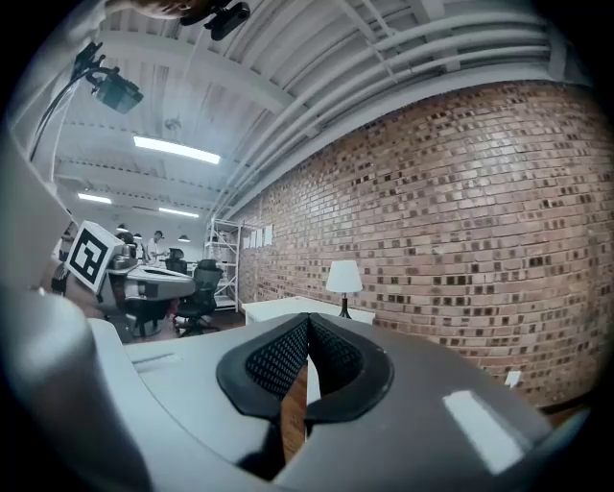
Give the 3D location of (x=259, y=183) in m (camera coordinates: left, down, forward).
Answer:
(0.979, -1.167, 2.666)

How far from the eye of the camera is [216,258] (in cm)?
285.9

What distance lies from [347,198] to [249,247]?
203.3 cm

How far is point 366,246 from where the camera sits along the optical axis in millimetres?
1033

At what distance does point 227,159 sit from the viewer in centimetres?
240.3

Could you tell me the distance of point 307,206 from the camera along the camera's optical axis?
1.56 metres

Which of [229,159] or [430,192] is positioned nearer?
[430,192]

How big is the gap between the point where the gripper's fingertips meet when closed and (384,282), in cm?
97.6

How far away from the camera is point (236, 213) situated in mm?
3530

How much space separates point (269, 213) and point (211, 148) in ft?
5.56

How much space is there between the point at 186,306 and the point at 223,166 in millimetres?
2706

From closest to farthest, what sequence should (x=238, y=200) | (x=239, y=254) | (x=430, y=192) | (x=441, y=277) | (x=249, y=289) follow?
(x=441, y=277) → (x=430, y=192) → (x=249, y=289) → (x=239, y=254) → (x=238, y=200)

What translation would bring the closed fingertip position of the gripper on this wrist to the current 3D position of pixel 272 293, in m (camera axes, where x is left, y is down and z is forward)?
(0.474, 0.637, 1.733)

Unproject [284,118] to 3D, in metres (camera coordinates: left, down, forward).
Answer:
(0.260, -1.310, 1.252)

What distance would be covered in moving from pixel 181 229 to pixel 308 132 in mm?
5757

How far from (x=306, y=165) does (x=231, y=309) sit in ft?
10.13

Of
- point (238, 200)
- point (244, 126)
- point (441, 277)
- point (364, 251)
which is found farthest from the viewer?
point (238, 200)

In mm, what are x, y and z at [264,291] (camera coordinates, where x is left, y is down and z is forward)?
(655, 729, 2008)

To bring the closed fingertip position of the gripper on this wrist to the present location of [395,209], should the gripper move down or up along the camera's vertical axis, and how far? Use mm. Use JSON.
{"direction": "up", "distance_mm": 274}

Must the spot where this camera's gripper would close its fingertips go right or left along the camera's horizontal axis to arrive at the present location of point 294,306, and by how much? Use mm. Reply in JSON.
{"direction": "left", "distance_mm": 115}

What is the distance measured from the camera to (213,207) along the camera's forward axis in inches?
143.88

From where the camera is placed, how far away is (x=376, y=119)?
1032 mm

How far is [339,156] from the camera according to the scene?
1.31 metres

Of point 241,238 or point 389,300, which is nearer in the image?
point 389,300

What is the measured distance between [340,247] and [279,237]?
940 millimetres

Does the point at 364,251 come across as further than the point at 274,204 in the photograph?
No

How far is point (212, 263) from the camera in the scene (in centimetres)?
200.4
